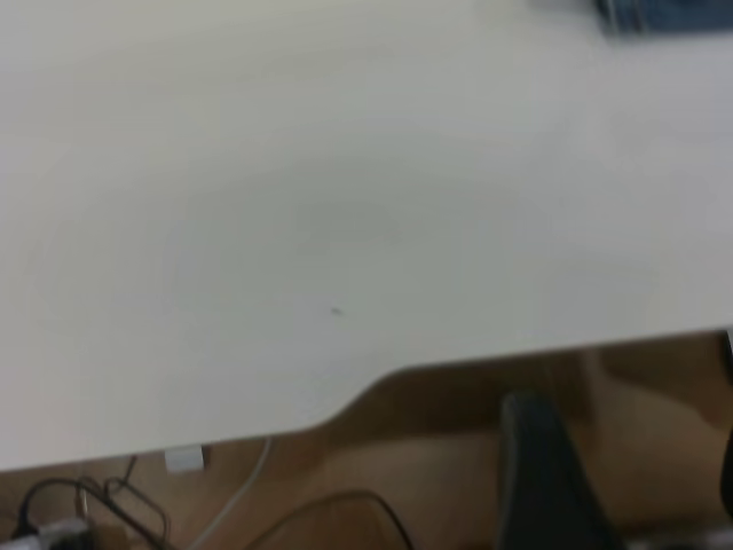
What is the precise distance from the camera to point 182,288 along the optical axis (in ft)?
1.189

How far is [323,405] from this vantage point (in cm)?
34.1

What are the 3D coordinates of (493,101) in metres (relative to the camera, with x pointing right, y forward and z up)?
(0.065, 0.390, 0.101)

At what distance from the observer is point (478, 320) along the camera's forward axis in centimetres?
35.2

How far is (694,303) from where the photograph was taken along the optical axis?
352 millimetres

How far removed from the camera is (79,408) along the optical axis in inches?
13.51

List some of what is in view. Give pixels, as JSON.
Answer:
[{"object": "pants", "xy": [664, 15]}]

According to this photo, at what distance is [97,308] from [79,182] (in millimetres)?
74

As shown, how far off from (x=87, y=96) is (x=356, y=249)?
0.179 metres

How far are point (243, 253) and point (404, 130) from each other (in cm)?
11.2

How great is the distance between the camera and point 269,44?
407 millimetres

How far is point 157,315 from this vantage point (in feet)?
1.174

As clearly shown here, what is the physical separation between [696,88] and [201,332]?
297 millimetres

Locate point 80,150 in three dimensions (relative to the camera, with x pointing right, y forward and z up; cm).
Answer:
(-16.1, 38.9, 7.3)

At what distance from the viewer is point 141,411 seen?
34.2 cm
